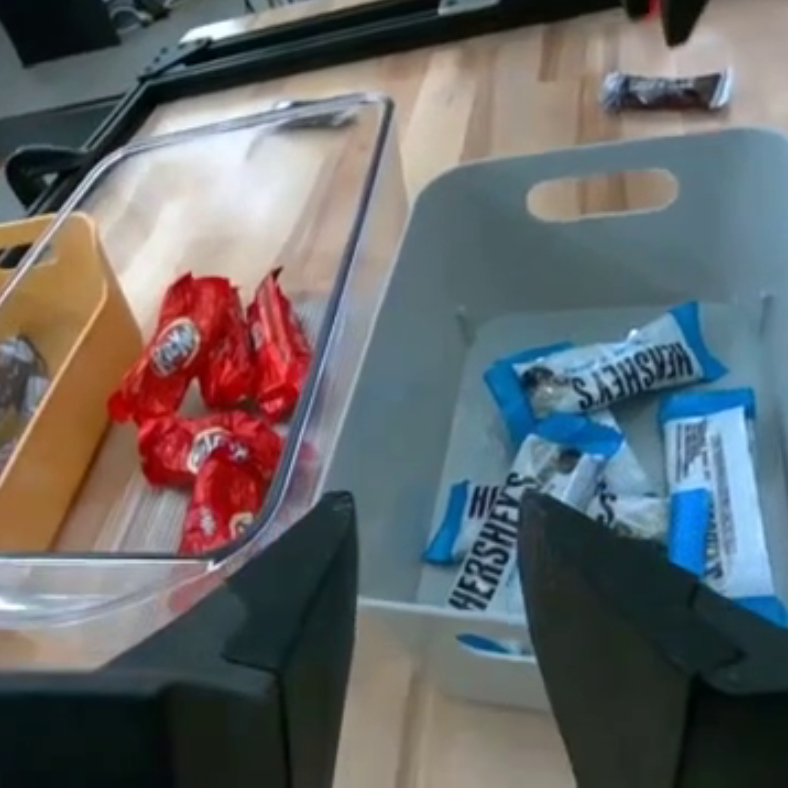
(1) Robot, how far are your fingertips from the grey basket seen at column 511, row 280, in cm?
Solution: 23.1 centimetres
